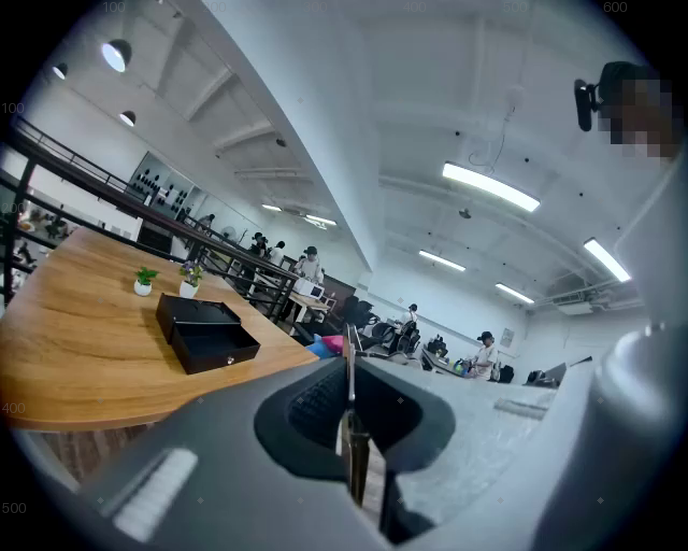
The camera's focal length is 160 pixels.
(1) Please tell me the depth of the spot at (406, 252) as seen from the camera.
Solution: Depth: 15.9 ft.
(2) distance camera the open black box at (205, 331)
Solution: 1.2 ft.
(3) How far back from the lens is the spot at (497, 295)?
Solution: The depth is 12.4 ft.
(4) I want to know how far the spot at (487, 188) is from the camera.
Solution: The depth is 4.4 ft.
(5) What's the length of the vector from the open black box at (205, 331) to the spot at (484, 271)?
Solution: I'd say 17.8 ft.
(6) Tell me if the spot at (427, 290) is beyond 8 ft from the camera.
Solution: Yes
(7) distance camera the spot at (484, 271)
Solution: Its depth is about 12.3 ft.
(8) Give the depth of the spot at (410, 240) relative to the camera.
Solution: 14.0 ft.
